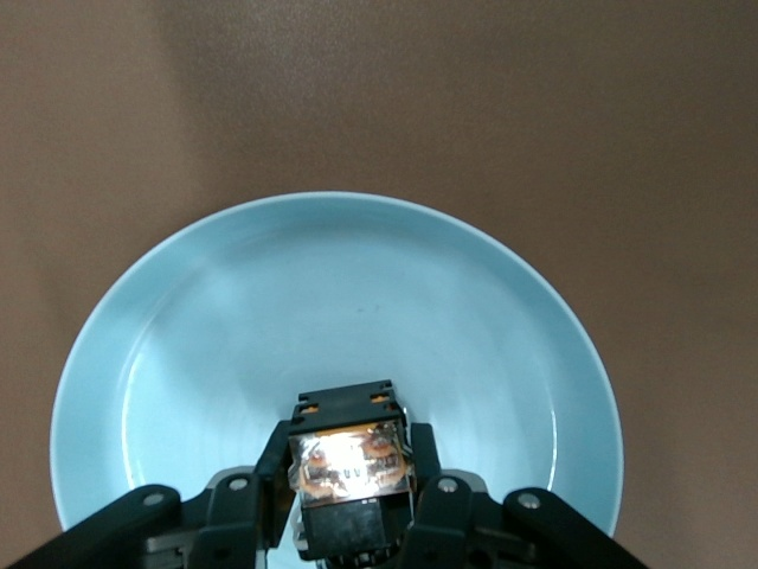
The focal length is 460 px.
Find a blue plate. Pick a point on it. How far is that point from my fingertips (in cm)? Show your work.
Where the fingertips would meet: pixel (353, 463), depth ~ 16.4 cm
Blue plate: pixel (280, 296), depth ~ 15.3 cm
Ahead = object depth - fingertip depth = 15.3 - 16.4 = -1.1 cm
Right of the fingertips ~ -2.4 cm
Down from the fingertips ~ -6.0 cm
Distance = sqrt(ahead**2 + right**2 + down**2) = sqrt((-1.1)**2 + (-2.4)**2 + (-6.0)**2) = 6.6 cm
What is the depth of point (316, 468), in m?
0.12
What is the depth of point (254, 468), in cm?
12.8
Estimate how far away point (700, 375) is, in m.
0.16
